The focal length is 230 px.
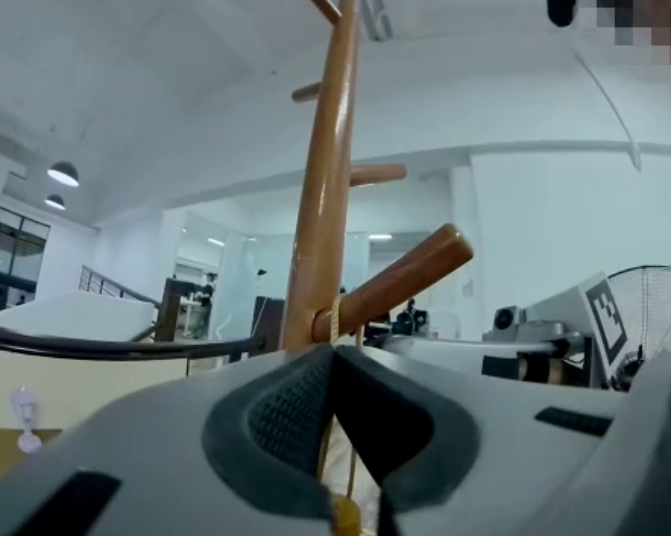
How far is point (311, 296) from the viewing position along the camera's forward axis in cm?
13.2

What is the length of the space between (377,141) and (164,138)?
136.88 inches

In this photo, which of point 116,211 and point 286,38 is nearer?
point 286,38

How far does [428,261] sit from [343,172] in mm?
95

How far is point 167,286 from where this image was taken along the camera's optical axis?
2.04 meters

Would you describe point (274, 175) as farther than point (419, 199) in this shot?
No

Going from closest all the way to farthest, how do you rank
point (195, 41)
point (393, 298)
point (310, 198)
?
point (393, 298), point (310, 198), point (195, 41)

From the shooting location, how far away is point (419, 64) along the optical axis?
1.24 meters

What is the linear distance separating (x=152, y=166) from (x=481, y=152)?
4054 millimetres

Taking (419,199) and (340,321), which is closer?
(340,321)

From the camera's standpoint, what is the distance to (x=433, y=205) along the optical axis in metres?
3.13

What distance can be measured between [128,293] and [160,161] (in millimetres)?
1956

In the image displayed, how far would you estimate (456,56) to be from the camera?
1131mm

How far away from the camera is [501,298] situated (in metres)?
0.97

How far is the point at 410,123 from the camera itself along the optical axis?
48.04 inches

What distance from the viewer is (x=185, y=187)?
2122 millimetres

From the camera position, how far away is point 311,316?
139 millimetres

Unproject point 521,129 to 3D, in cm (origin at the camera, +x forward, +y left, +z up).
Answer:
(93.4, -105.9, 73.2)

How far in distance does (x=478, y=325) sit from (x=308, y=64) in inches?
100.51

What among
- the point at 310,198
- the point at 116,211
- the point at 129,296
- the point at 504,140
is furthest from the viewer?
the point at 116,211

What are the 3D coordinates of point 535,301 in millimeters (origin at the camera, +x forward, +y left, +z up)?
(902, -939, -188)

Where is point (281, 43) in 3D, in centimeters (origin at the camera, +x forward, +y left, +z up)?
(163.0, 54.6, 226.4)

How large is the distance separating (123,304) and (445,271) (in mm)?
2687
